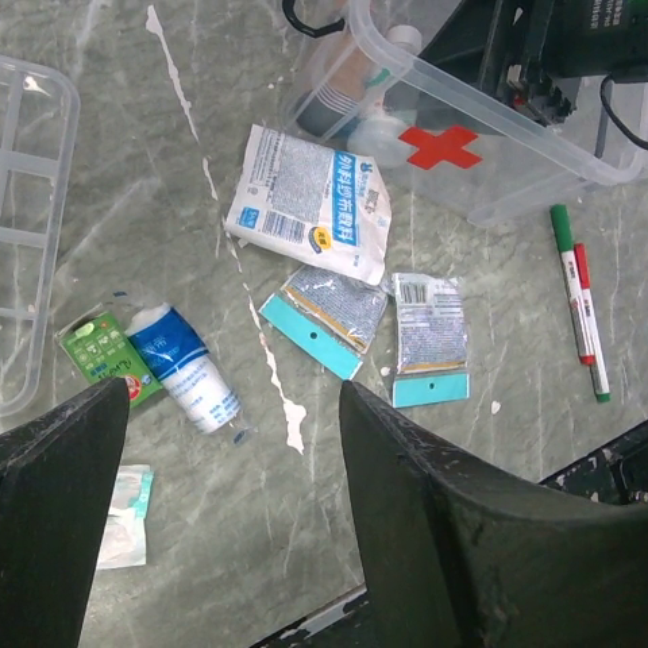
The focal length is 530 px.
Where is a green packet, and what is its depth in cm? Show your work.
Location: (97, 344)
Edge pixels: (80, 319), (137, 404)
Size in pixels = sqrt((137 - 80)^2 + (404 - 319)^2) = 102 px
Real size ≈ 6.1 cm
Depth = focal length * real size / size in pixels = 530 * 6.1 / 102 = 31.7 cm
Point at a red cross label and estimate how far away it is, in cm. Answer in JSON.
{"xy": [446, 147], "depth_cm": 35.1}
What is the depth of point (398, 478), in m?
0.091
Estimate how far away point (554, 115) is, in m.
0.314
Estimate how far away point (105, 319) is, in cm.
31.2
